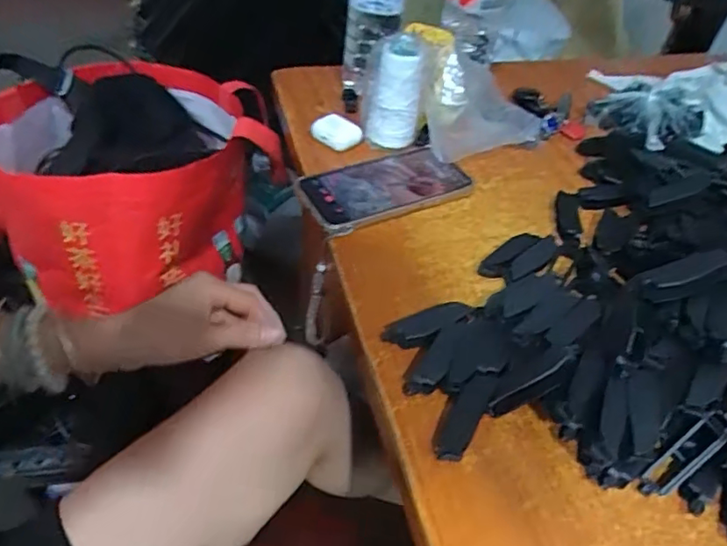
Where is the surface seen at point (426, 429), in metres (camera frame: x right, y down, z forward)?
(0.042, 0.104, 0.376)

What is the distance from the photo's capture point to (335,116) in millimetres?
607

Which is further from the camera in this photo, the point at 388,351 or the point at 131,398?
the point at 131,398

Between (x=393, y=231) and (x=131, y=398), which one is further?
(x=131, y=398)

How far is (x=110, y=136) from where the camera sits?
693 millimetres

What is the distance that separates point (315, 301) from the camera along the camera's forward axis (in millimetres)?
553

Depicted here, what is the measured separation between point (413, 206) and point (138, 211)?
27.6cm

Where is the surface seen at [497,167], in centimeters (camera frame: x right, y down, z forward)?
(14.4, -11.4, 61.3)

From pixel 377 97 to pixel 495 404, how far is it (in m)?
0.318

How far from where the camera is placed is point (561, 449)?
37.8cm

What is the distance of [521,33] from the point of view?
4.150ft

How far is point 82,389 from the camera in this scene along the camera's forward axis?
24.92 inches

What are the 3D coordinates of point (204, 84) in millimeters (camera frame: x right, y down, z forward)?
(-204, -242, 729)

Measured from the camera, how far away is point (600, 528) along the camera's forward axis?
34.3 centimetres

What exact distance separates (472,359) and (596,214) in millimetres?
258

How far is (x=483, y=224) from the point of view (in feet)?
1.781

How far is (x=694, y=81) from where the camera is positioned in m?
0.766

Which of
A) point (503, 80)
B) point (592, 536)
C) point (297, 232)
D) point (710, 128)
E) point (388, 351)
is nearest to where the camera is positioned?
point (592, 536)

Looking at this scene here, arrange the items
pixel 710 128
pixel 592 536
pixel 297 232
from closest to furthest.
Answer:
pixel 592 536 < pixel 710 128 < pixel 297 232

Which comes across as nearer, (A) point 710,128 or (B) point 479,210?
(B) point 479,210

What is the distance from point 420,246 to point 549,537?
25.9 cm

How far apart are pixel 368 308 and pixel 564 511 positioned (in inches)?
7.75

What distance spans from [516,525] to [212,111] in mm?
635
